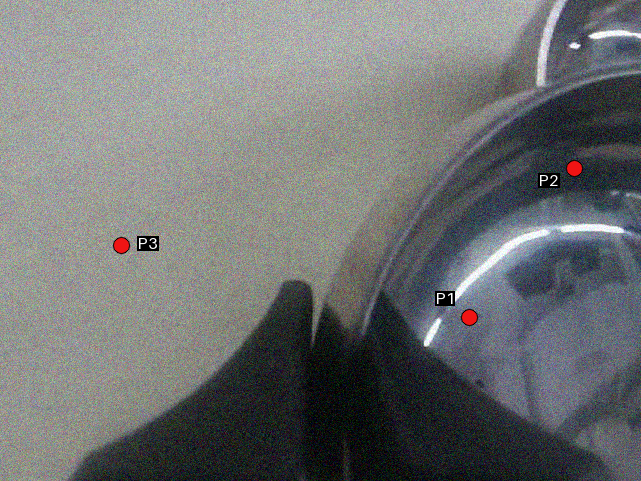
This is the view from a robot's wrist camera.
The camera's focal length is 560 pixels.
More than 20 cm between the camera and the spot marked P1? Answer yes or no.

No.

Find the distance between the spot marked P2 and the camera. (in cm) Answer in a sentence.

Looking through the camera, the spot marked P2 is about 16.1 cm away.

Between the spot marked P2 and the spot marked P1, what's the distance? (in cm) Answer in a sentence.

As the crow flies, the spot marked P2 to the spot marked P1 is 5.4 cm.

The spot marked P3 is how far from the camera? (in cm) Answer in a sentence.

The z-distance from the camera to the spot marked P3 is 22.9 cm.

